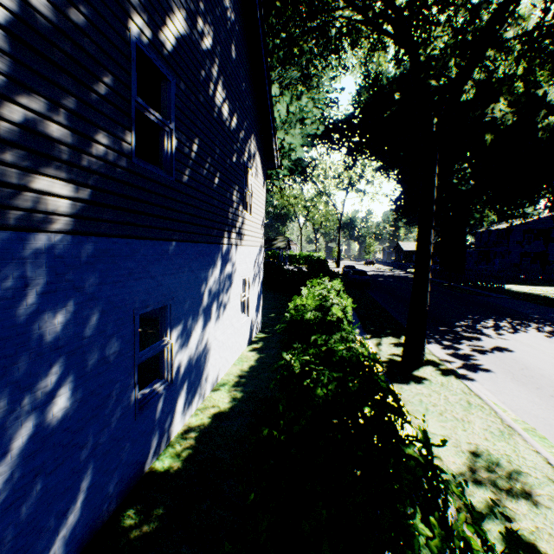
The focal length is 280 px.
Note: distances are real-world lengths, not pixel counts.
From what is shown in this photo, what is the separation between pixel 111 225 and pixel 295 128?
38.8 ft

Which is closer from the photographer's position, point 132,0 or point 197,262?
point 132,0

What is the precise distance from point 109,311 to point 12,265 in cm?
119

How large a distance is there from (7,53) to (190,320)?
4159 millimetres

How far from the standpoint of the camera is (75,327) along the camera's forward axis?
287cm

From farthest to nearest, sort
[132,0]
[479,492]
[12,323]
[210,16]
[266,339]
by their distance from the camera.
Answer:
[266,339] > [210,16] > [479,492] > [132,0] > [12,323]

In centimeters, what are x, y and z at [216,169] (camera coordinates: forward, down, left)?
(628, -244, 136)

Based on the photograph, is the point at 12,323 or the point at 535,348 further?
the point at 535,348

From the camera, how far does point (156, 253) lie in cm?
418

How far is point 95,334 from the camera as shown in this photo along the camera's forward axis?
3.13 metres

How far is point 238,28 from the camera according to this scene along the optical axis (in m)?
7.19

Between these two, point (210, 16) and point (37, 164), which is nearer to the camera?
point (37, 164)

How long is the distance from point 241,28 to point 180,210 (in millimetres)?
6167

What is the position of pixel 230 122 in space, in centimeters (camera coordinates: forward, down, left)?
(699, -390, 117)

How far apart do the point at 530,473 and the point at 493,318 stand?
46.7 feet

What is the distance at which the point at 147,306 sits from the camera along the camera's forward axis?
4.02 m

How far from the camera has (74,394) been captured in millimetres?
2891

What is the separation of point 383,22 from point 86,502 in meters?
15.0

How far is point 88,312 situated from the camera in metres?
3.02

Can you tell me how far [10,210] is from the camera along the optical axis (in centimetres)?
222

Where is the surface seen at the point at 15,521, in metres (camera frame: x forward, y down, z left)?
(2.38, 2.10, 2.25)

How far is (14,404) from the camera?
2.32m

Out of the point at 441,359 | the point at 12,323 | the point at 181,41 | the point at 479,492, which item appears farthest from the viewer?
the point at 441,359
